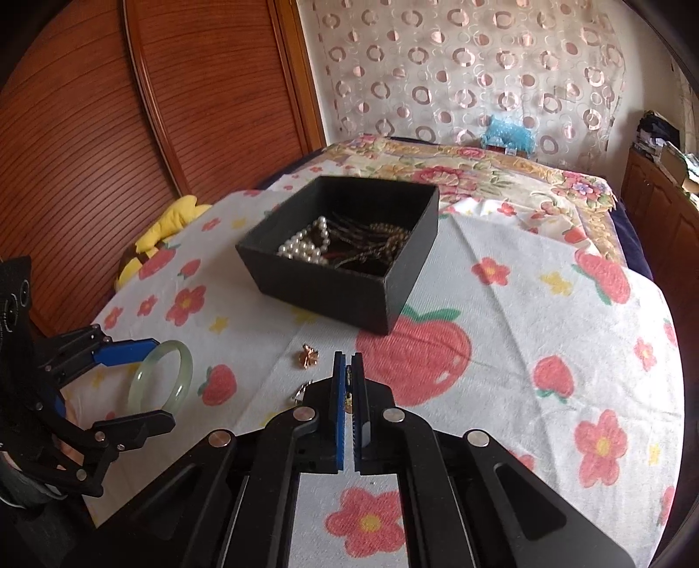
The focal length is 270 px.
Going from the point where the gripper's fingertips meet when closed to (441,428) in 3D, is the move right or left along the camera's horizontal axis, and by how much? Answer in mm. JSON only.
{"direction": "right", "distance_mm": 53}

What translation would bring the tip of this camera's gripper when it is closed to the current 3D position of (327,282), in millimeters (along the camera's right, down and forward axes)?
(-14, -44, 40)

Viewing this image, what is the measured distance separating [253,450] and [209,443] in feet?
0.04

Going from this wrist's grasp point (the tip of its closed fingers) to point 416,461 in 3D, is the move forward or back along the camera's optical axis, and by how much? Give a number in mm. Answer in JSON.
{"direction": "back", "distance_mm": 73}

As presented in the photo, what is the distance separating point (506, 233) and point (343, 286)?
192 millimetres

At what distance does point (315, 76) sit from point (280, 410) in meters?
2.42

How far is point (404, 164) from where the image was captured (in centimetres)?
107.4

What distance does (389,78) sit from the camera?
148.9cm

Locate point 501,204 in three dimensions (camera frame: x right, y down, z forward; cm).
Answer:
(49.9, -29.5, 74.1)

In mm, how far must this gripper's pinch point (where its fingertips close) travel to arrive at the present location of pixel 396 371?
50

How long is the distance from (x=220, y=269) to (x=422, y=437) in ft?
0.91

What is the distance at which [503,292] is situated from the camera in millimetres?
192

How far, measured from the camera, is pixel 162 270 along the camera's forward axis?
311 mm

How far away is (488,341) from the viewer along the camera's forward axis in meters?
0.17

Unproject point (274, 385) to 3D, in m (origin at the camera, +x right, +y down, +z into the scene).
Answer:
(-0.051, 0.062, 0.174)

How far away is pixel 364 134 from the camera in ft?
6.33

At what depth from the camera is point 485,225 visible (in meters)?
0.25

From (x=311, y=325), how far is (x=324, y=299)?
0.03 m

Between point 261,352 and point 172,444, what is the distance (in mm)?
106

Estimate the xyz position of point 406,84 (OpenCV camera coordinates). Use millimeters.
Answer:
(420, -1512, 1473)

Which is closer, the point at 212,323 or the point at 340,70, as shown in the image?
the point at 212,323

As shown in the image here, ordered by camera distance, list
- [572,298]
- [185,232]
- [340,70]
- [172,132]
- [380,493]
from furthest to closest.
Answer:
[340,70] → [172,132] → [185,232] → [572,298] → [380,493]

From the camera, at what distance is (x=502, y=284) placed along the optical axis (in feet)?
0.65

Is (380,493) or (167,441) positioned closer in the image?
(380,493)

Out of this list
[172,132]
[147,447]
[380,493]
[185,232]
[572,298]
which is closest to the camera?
[380,493]

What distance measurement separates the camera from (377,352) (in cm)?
17.9

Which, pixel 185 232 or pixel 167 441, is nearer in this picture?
pixel 167 441
